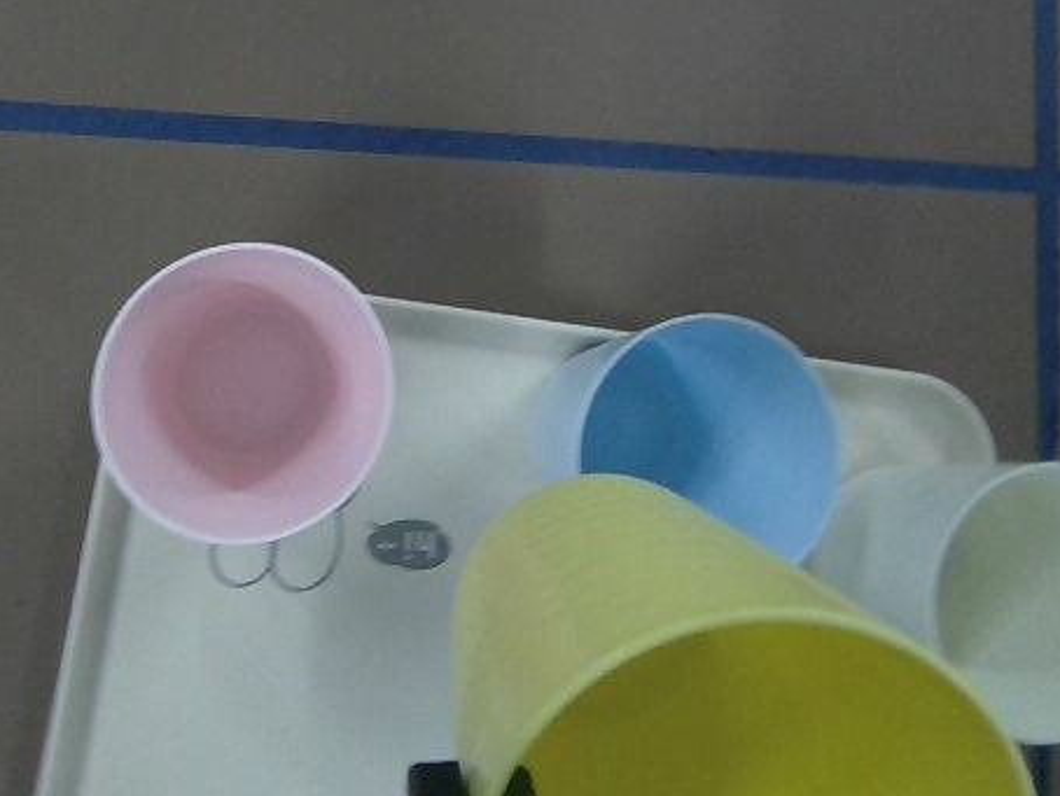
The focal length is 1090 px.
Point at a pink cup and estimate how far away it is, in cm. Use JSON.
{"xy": [243, 367], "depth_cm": 35.8}
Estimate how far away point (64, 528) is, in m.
0.349
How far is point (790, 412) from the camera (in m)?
0.315
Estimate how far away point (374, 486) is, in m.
0.363
